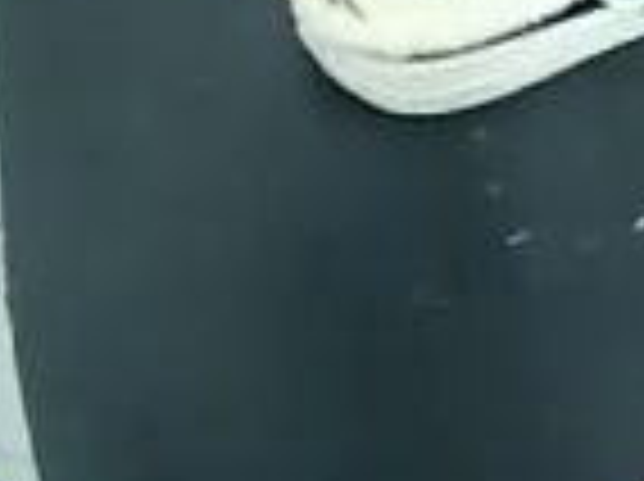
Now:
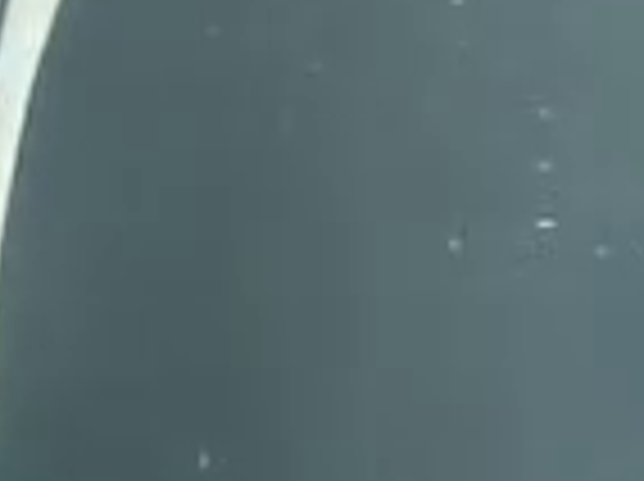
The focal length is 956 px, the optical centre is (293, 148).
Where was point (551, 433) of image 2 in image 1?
[600, 436]
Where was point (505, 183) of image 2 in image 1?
[465, 220]
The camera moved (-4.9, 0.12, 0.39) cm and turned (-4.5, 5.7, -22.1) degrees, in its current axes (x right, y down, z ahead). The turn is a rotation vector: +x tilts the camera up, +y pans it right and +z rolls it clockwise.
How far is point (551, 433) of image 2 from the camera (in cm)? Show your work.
In image 1: (600, 436)
Lens distortion: too large to triangulate
Estimated depth ~ 27.9 cm
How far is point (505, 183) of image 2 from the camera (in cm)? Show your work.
In image 1: (465, 220)
Lens distortion: small
Without the rotation = (465, 220) rotated by (4.5, -5.7, 22.1) degrees = (345, 187)
Disparity in x = 345 - 505 = -160 px
Pixels from centre = 345 - 293 = 52 px
Depth = (focal length * move right - pixels from centre * move ahead) / disparity = (956 * (-4.9) - 52 * 0.39) / (-160) = (-4684.4 - 20.28) / (-160) = -4704.68 / (-160) = 29.4 cm
